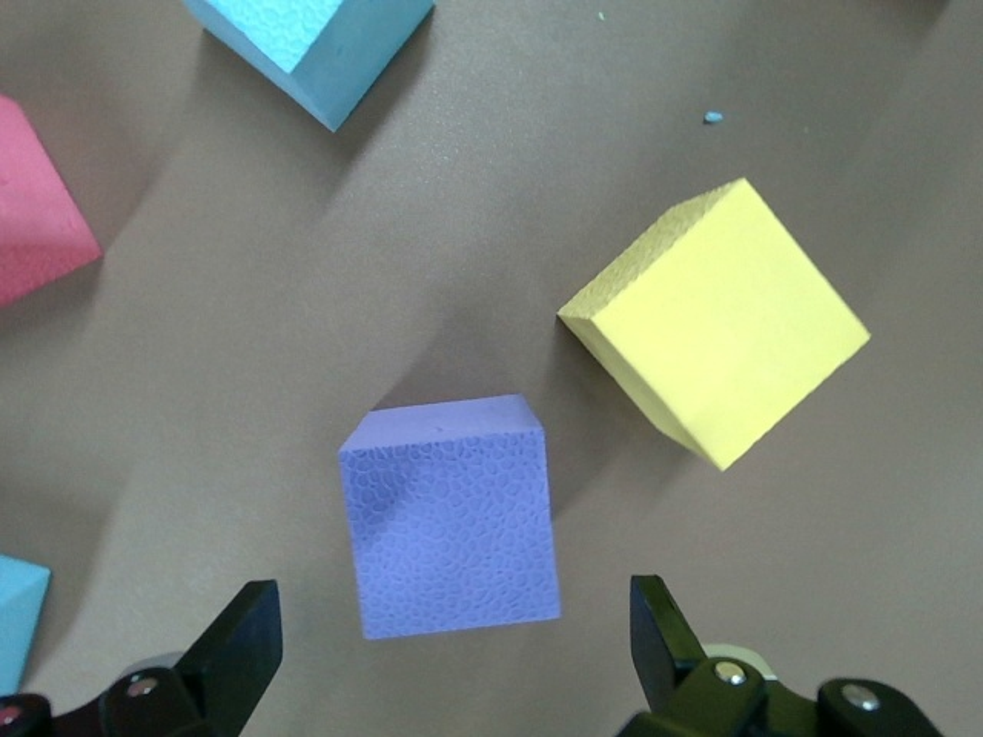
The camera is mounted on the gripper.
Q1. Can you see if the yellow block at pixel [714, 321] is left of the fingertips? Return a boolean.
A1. false

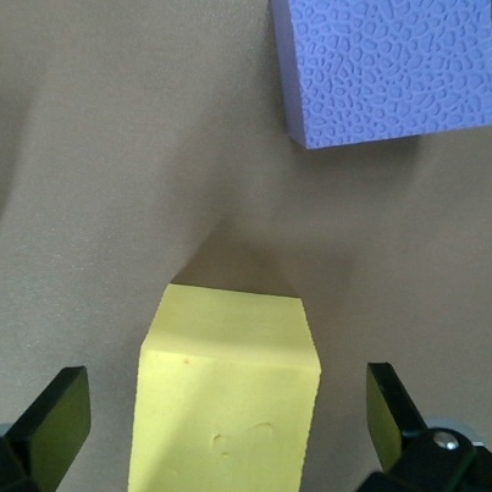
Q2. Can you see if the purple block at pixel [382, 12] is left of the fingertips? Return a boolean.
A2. false

